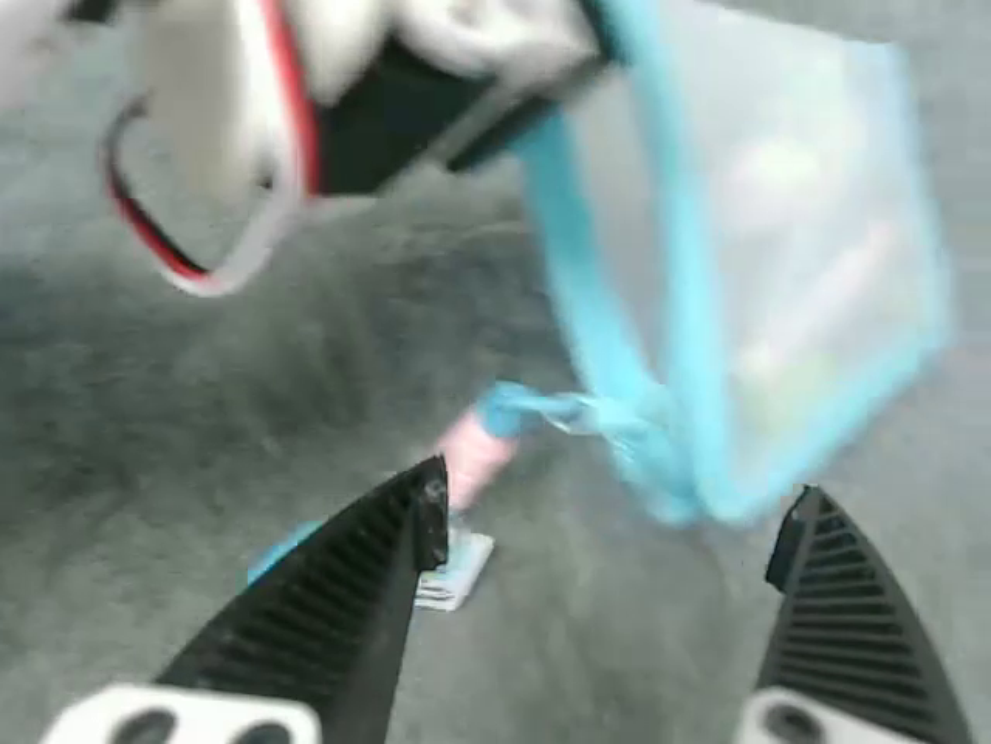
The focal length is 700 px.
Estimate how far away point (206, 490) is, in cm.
20.2
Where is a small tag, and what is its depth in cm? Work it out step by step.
Pixel: (445, 588)
Opposite edges: (432, 608), (472, 532)
Size in pixels = √((472 − 432)² + (608 − 532)²) = 86 px
Physical size ≈ 2.6 cm
Distance = focal length × physical size / size in pixels = 700 × 2.6 / 86 = 21.2 cm
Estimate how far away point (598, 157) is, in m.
0.25
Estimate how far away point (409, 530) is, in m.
0.11
